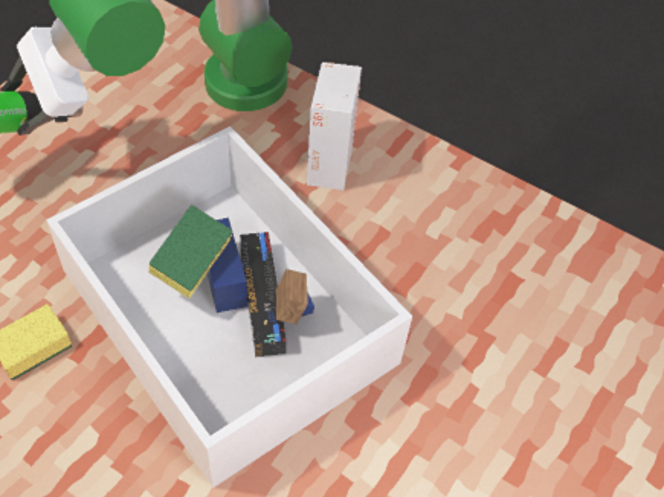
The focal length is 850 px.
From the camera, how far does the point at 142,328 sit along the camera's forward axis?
1.159 m

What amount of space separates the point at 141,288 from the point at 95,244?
0.307ft

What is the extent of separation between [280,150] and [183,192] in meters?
0.197

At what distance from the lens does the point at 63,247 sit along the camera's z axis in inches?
43.61

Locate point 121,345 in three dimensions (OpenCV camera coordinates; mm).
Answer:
(-277, 128, 1097)

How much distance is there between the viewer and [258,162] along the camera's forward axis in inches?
47.10

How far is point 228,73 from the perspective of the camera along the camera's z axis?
1403 mm

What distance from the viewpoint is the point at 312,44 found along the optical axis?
2.681 m

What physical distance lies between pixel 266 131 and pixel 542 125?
133.3 cm

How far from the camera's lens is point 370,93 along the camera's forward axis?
2.563m

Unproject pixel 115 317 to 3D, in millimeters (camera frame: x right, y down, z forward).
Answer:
(-268, 86, 1031)

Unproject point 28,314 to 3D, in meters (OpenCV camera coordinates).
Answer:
(-0.413, 0.091, 1.122)

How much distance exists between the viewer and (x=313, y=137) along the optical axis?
1.247 m

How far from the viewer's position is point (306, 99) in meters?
1.446

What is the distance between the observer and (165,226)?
126.6cm
